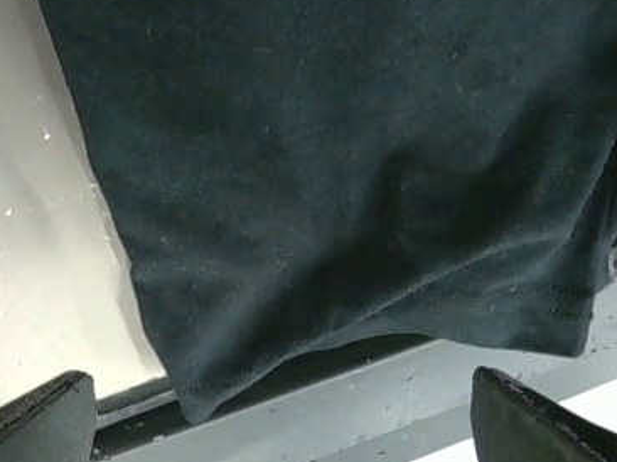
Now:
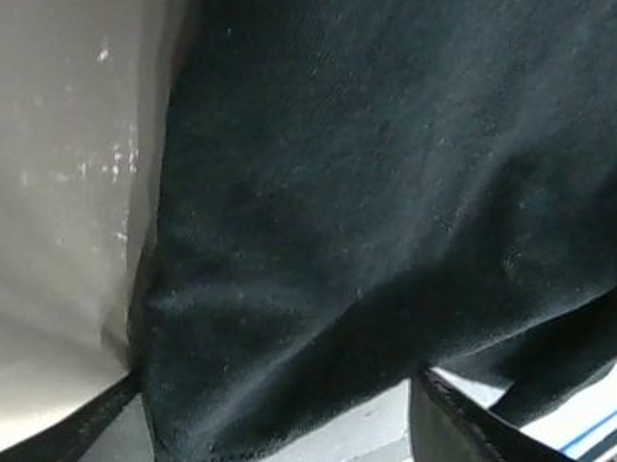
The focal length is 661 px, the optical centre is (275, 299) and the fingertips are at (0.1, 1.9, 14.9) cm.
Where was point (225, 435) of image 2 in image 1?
[208, 370]
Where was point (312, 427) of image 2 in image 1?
[279, 366]
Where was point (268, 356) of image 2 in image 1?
[217, 310]
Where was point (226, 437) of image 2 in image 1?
[209, 371]
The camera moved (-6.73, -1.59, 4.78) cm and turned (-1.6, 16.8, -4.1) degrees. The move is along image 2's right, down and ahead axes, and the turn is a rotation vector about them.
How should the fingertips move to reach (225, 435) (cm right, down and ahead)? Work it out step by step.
In image 1: (208, 370)
Lens distortion: small
Corrected for the turn = (208, 370) rotated by (1.6, -16.8, 4.1) degrees = (-4, 343)
Parallax in x = -4 − 225 = -229 px
Pixels from centre = -4 − 275 = -279 px
Depth = (focal length × move right − pixels from centre × move ahead) ÷ parallax = (661 × (-6.73) − (-279) × 4.78) ÷ (-229) = (-4448.53 − (-1333.62)) ÷ (-229) = -3114.91 ÷ (-229) = 13.6 cm
Right of the camera = (x − centre x) × depth ÷ focal length = (225 − 275) × 13.6 ÷ 661 = -1.0 cm
Down from the camera = (y − centre y) × depth ÷ focal length = (435 − 299) × 13.6 ÷ 661 = 2.8 cm
From the fingertips = (right, down, depth) − fingertips = (-1.0, 2.8, 13.6) − (0.1, 1.9, 14.9) = (-1.1, 0.9, -1.3) cm
Between the fingers? yes
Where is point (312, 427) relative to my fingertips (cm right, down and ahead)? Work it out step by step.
In image 1: (279, 366)
Lens distortion: small
Corrected for the turn = (279, 366) rotated by (1.6, -16.8, 4.1) degrees = (76, 343)
Parallax in x = 76 − 312 = -236 px
Pixels from centre = 76 − 275 = -199 px
Depth = (focal length × move right − pixels from centre × move ahead) ÷ parallax = (661 × (-6.73) − (-199) × 4.78) ÷ (-236) = (-4448.53 − (-951.22)) ÷ (-236) = -3497.31 ÷ (-236) = 14.8 cm
Right of the camera = (x − centre x) × depth ÷ focal length = (312 − 275) × 14.8 ÷ 661 = 0.8 cm
Down from the camera = (y − centre y) × depth ÷ focal length = (427 − 299) × 14.8 ÷ 661 = 2.9 cm
From the fingertips = (right, down, depth) − fingertips = (0.8, 2.9, 14.8) − (0.1, 1.9, 14.9) = (0.7, 1.0, -0.1) cm
Between the fingers? yes
